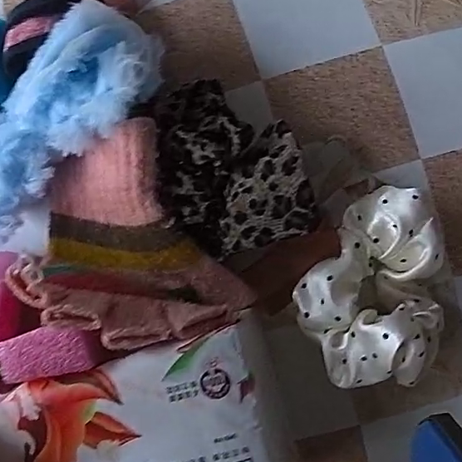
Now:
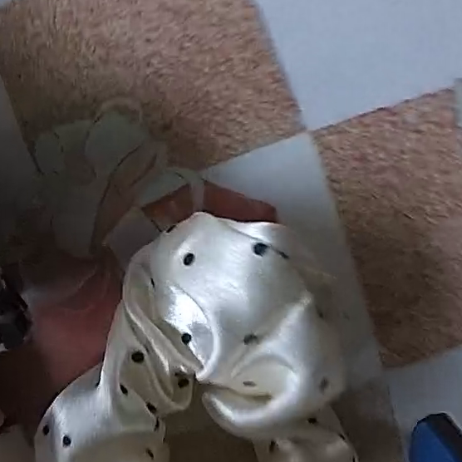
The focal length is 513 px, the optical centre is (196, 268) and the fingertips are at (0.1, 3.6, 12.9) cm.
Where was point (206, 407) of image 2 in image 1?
[377, 277]
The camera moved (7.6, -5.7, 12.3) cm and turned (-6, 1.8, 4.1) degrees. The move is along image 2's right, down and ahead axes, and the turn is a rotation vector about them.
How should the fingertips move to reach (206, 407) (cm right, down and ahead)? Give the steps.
In image 1: (377, 277)
Lens distortion: small
Without the rotation = (377, 277) rotated by (6, -1.8, -4.1) degrees = (358, 211)
Shift in y = 211 - 407 = -196 px
Pixels from centre = 211 - 268 = -57 px
Depth = (focal length * move down - pixels from centre * move ahead) / shift = (513 * (-5.7) - (-57) * 12.3) / (-196) = (-2924.1 - (-701.1)) / (-196) = -2223 / (-196) = 11.3 cm
Right of the camera = (x - centre x) * depth / focal length = (206 - 196) * 11.3 / 513 = 0.2 cm
Down from the camera = (y - centre y) * depth / focal length = (407 - 268) * 11.3 / 513 = 3.1 cm
Offset = (right, down, depth) - fingertips = (0.2, 3.1, 11.3) - (0.1, 3.6, 12.9) = (0.1, -0.5, -1.6) cm
Between the fingers? yes
